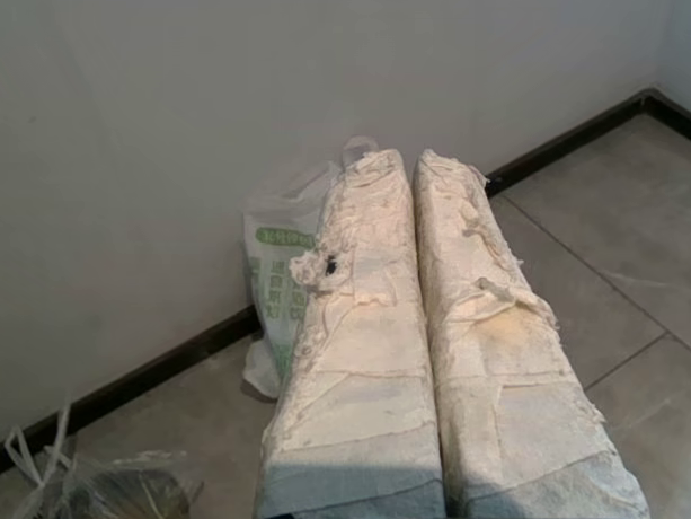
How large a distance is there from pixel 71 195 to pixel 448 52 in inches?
20.98

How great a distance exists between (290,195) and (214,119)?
0.180m

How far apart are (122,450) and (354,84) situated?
23.19 inches

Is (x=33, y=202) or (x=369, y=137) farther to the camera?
(x=369, y=137)

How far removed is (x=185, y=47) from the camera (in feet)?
2.565

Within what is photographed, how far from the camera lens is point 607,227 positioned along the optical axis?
119.0 cm

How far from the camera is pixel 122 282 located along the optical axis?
3.070 feet

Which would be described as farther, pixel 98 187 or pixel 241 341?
pixel 241 341

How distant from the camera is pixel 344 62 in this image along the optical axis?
35.91 inches

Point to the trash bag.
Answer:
(282, 272)

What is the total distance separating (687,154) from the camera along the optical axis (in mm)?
1285

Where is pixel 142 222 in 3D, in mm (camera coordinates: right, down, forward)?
(-250, -45, 893)

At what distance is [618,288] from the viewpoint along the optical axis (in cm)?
110.6

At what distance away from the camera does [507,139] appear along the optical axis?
3.934 feet

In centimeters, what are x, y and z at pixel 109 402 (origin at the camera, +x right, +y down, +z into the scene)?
(-33.6, 20.2, 104.5)

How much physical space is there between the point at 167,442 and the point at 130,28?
56.3 centimetres

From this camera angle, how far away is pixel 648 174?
1.265 m
